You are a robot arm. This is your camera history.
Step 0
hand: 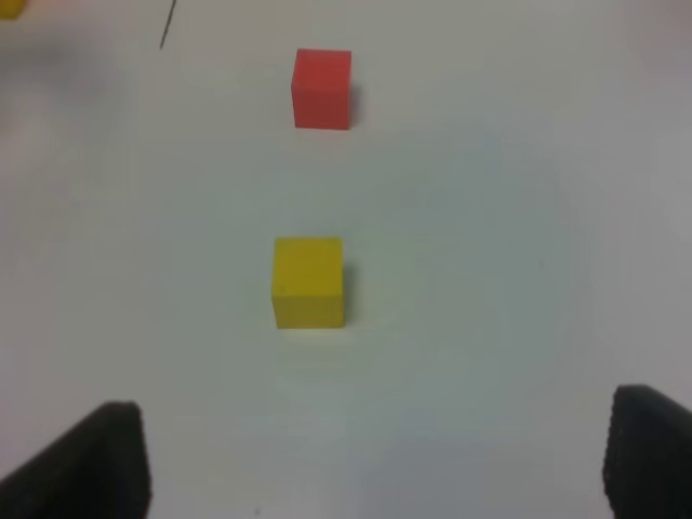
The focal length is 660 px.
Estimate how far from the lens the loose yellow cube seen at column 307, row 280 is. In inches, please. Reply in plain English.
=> Close to 13.9 in.
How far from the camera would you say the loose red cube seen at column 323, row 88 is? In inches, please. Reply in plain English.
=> Close to 17.8 in.
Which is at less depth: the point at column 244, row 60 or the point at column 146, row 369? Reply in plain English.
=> The point at column 146, row 369, I think.
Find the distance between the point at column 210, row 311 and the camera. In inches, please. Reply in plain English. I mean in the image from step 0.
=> It's 15.3 in away.
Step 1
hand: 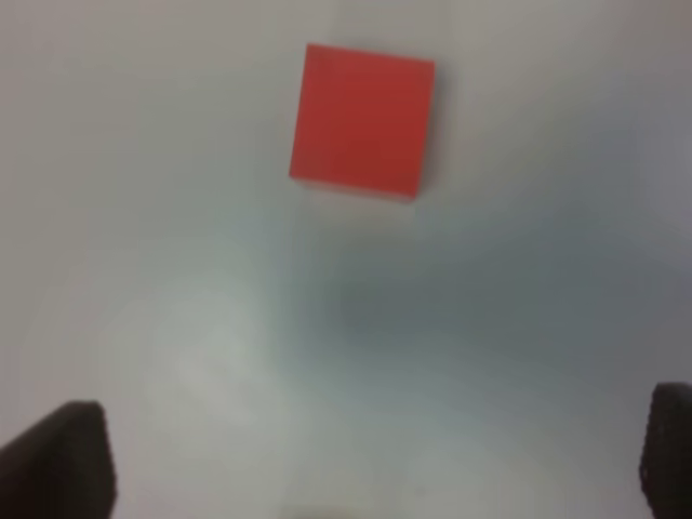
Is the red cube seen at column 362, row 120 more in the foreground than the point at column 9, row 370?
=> Yes.
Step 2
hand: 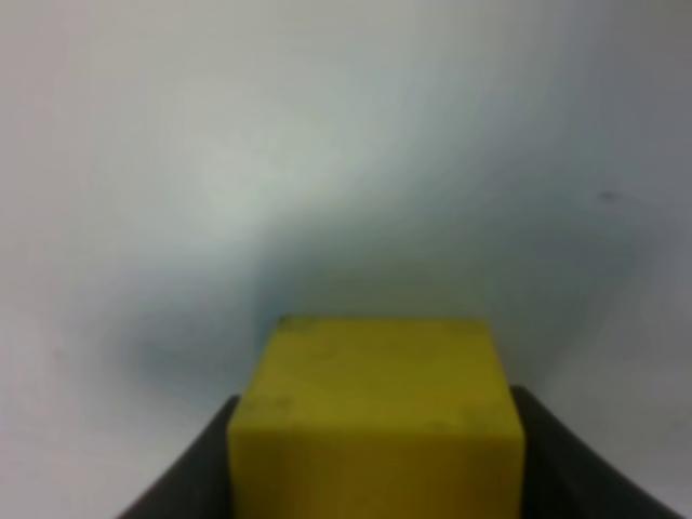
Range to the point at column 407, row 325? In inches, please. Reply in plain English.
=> The depth is 5.0 in.
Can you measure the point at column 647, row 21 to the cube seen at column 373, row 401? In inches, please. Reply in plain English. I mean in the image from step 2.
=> I get 3.0 in.
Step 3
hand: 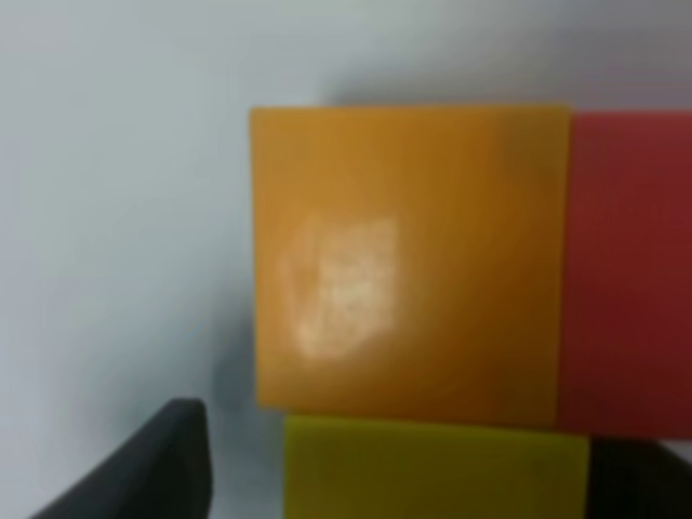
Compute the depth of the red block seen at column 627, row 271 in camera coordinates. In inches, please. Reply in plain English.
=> Close to 3.5 in.
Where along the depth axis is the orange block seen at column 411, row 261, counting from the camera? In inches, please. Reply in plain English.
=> It's about 3.6 in away.
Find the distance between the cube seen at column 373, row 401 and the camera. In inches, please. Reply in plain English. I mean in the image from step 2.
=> About 4.2 in.
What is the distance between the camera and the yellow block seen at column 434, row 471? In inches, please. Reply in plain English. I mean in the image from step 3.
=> 3.8 in, roughly.
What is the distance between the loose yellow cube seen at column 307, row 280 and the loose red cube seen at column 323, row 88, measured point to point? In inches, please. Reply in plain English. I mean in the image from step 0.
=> Best guess: 6.3 in.
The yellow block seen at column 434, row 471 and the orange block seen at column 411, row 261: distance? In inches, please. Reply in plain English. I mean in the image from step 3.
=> My estimate is 1.2 in.
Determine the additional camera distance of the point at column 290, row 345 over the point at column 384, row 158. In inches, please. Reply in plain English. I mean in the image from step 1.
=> Close to 1.6 in.
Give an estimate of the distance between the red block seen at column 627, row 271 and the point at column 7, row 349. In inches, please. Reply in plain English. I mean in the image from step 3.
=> They're about 4.6 in apart.
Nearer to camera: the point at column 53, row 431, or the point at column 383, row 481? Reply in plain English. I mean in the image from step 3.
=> The point at column 383, row 481 is the nearer one.
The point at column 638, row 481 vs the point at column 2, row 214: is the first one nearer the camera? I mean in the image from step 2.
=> Yes.
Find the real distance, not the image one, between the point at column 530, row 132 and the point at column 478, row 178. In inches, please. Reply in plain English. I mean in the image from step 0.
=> Somewhere around 2.5 in.
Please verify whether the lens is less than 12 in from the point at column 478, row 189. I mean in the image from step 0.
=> No.
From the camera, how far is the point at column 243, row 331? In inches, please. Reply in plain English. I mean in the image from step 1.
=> Close to 9.2 in.
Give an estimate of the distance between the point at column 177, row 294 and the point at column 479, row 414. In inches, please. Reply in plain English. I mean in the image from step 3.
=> approx 2.6 in
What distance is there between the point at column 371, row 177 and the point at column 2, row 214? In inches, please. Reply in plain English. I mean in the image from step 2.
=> Estimated: 2.7 in.
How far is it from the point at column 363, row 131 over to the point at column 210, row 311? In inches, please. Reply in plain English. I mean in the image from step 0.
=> My estimate is 7.1 in.
